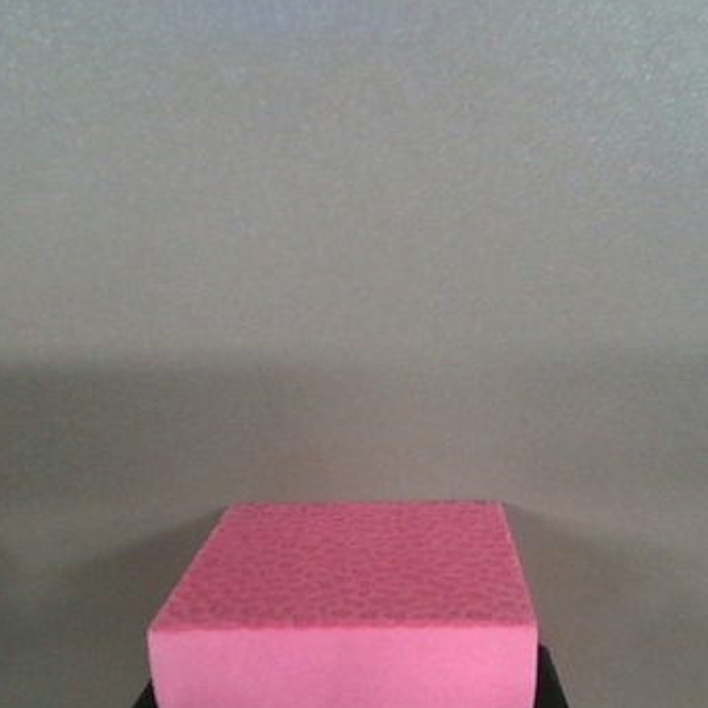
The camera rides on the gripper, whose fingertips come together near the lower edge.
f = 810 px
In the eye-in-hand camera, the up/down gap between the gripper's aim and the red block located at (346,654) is 2.3 cm up.
